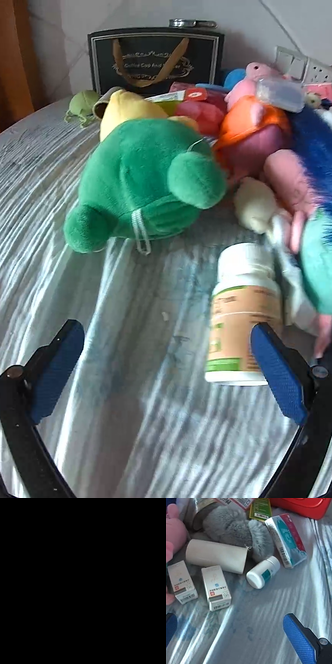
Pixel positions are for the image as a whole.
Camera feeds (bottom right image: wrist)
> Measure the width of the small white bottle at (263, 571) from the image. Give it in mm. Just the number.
32
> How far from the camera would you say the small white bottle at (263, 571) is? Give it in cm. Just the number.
19.6
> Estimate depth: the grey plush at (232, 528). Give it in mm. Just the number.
207
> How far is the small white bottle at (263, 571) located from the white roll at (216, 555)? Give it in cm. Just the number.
7.8
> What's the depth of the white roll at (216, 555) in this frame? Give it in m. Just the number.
0.202
